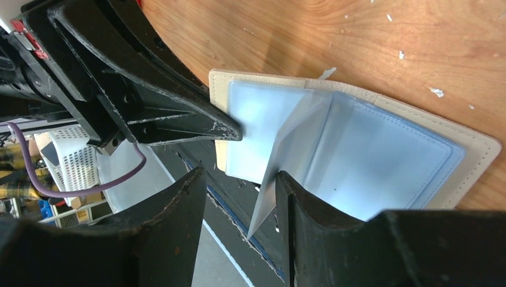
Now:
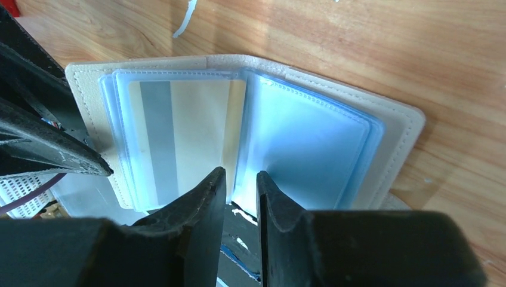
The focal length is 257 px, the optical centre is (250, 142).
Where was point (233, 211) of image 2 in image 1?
hidden
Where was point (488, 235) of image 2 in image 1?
out of view
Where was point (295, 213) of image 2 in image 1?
on the gripper
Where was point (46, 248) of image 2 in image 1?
on the gripper
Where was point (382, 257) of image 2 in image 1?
on the gripper
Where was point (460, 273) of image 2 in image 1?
on the gripper
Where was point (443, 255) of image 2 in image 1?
on the gripper
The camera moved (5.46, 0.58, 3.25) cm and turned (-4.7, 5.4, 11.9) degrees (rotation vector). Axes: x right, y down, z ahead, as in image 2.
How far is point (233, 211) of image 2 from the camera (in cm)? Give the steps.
Same point in image 1: hidden, so can't triangulate
Depth ≈ 20.2 cm
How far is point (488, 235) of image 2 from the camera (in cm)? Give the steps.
Same point in image 1: out of view, so can't triangulate
Depth ≈ 9.7 cm
